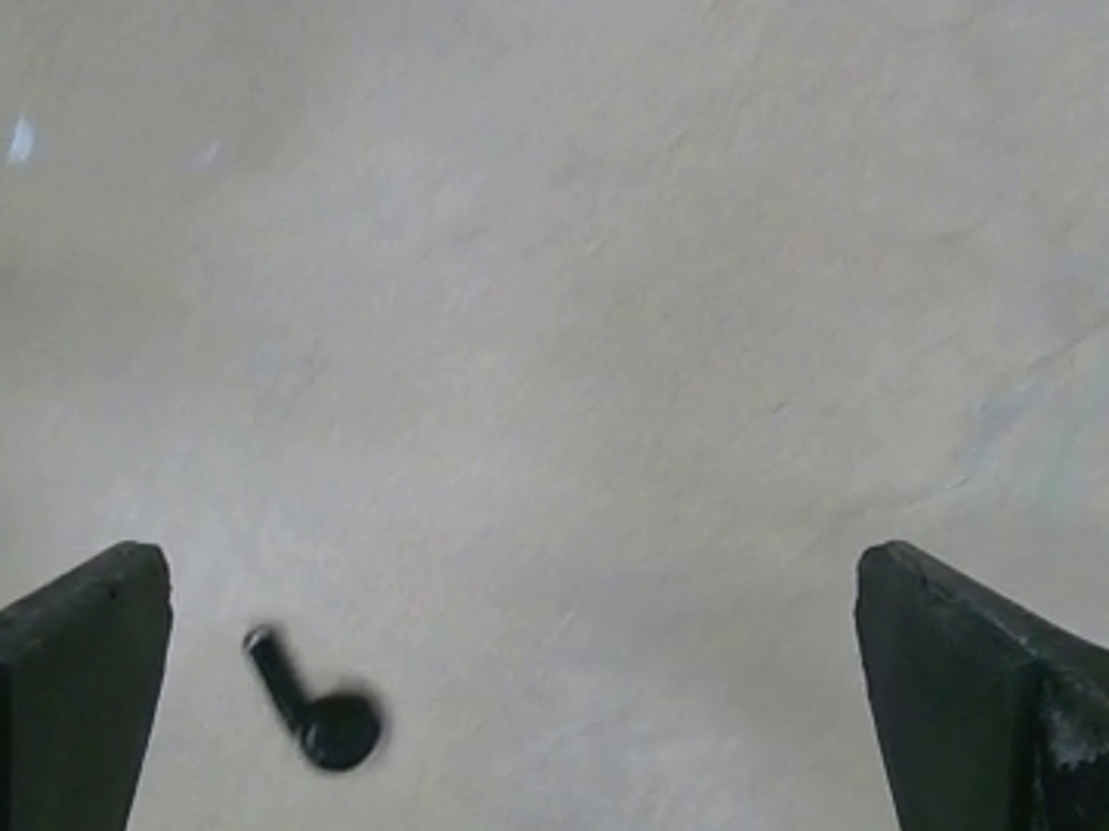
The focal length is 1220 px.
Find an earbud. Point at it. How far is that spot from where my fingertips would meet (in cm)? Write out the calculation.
Where the fingertips would meet: at (511, 572), depth ≈ 15.0 cm
Earbud: at (322, 715), depth ≈ 23.7 cm
Ahead = object depth - fingertip depth = 23.7 - 15.0 = 8.7 cm
Right of the fingertips ≈ -3.7 cm
Down from the fingertips ≈ 3.7 cm
Distance = √(ahead² + right² + down²) = √(8.7² + (-3.7)² + 3.7²) = 10.2 cm
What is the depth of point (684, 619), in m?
0.227
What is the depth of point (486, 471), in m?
0.229
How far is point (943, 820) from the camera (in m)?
0.119
